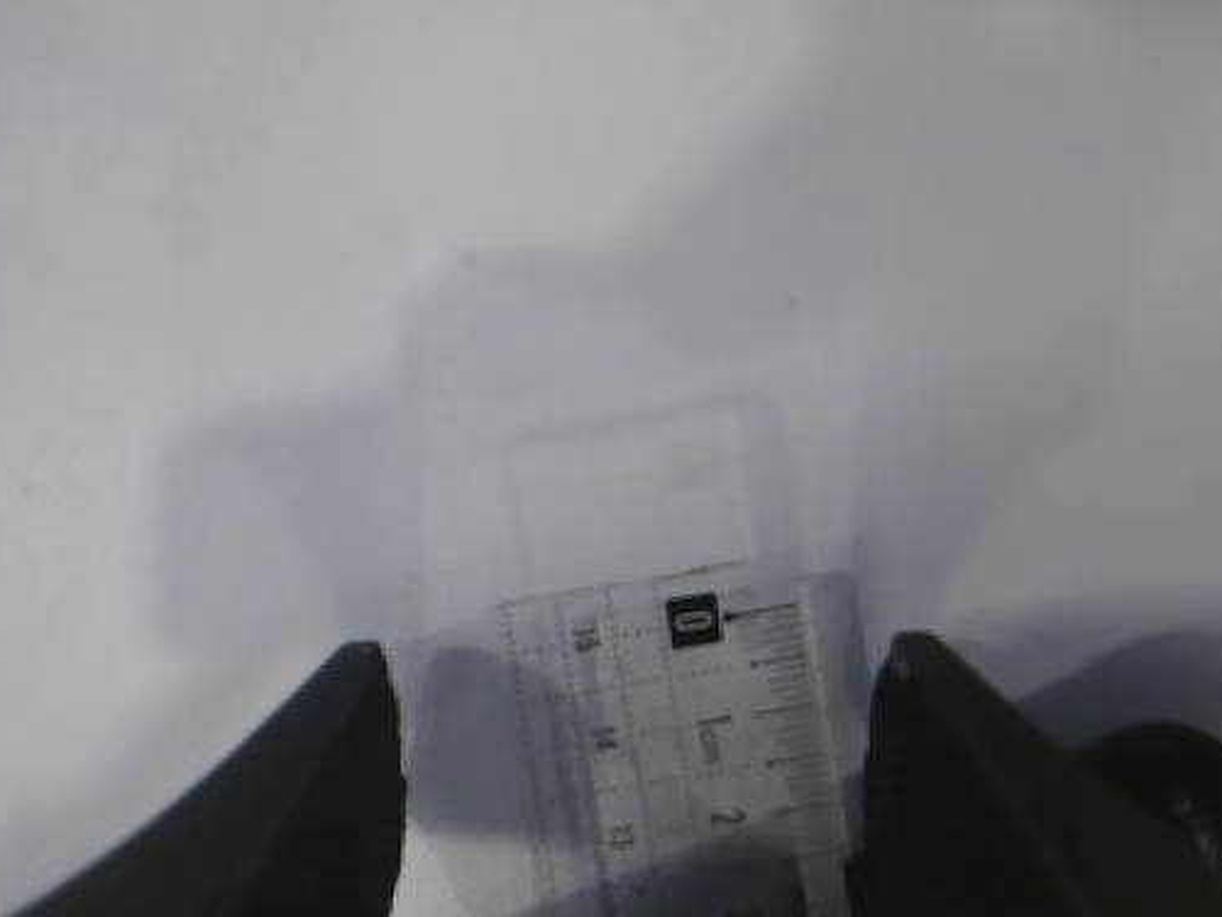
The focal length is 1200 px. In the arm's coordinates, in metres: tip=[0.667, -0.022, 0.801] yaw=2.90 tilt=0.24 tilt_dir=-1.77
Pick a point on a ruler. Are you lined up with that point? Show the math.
Ruler: at (683, 737)
Going straight down, the gripper lands at: (625, 641)
Gap right in the picture ≈ 0.006 m
Gap up in the picture ≈ -0.011 m
Picture right, in the arm's axes = (cos(yaw), sin(yaw)) = (cos(2.90), sin(2.90)) = (-0.971, 0.239)
Picture up, in the arm's axes = (-sin(yaw), cos(yaw)) = (-0.239, -0.971)
Move = gap right × picture right + gap up × picture up = 0.006 × (-0.971, 0.239) + (-0.011) × (-0.239, -0.971) = (-0.003, 0.012) m
Target = tip + move = (0.667, -0.022) + (-0.003, 0.012) = (0.664, -0.010) m
Length of the move = √((-0.003)² + 0.012²) = 0.012 m
Lined up (within 0.02 m)? 0.012 < 0.02, so yes
